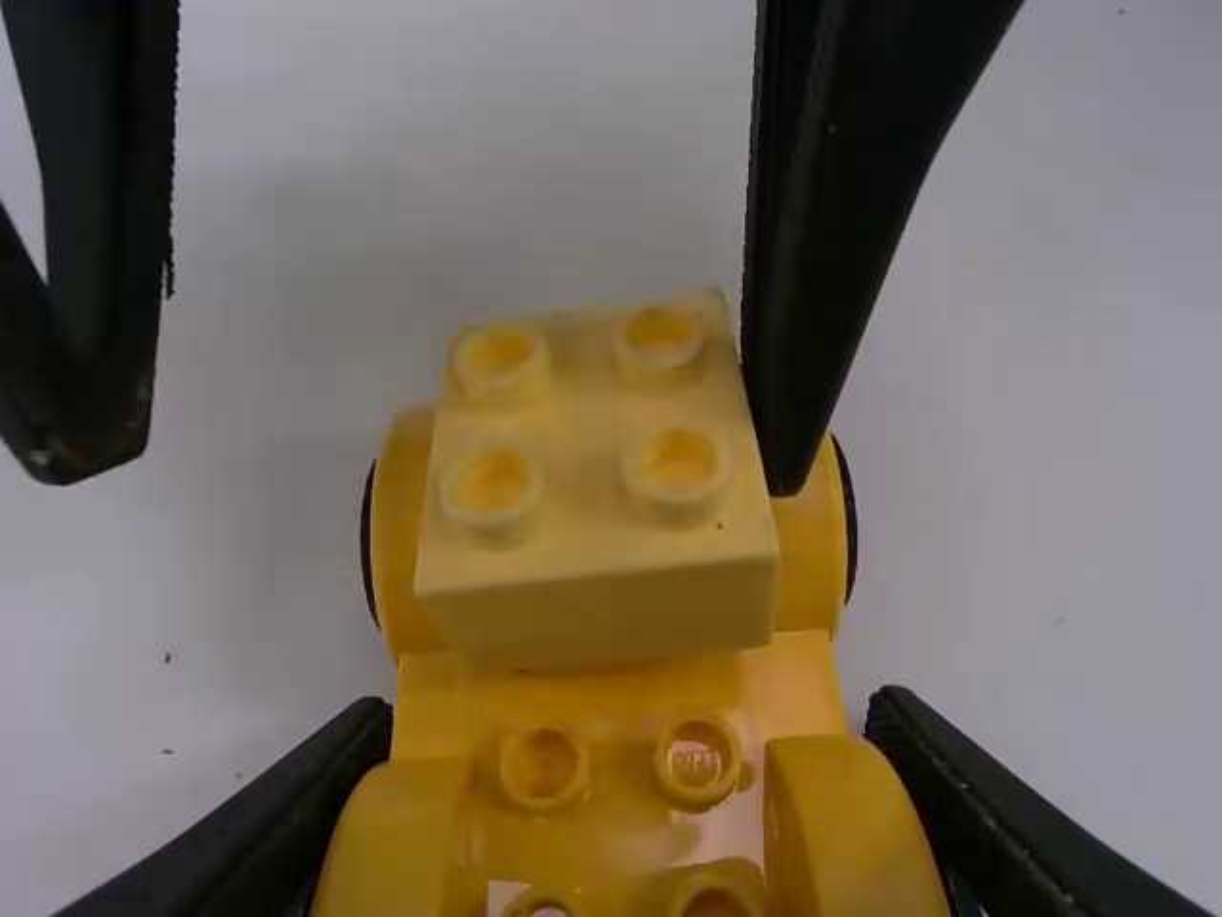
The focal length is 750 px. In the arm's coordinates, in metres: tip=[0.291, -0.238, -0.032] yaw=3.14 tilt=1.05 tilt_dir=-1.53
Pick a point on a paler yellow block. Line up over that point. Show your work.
Paler yellow block: pixel (596, 470)
Going straight down, the gripper lands at: (631, 736)
Gap right in the picture ≈ 0.000 m
Gap up in the picture ≈ 0.015 m
Picture right, in the arm's axes = (cos(yaw), sin(yaw)) = (cos(3.14), sin(3.14)) = (-1.000, 0.002)
Picture up, in the arm's axes = (-sin(yaw), cos(yaw)) = (-0.002, -1.000)
Move = gap right × picture right + gap up × picture up = 0.000 × (-1.000, 0.002) + 0.015 × (-0.002, -1.000) = (0.000, -0.015) m
Target = tip + move = (0.291, -0.238) + (0.000, -0.015) = (0.291, -0.253) m
Length of the move = √(0.000² + (-0.015)²) = 0.015 m
Lined up before the move (within 0.02 m)? 0.015 < 0.02, so yes
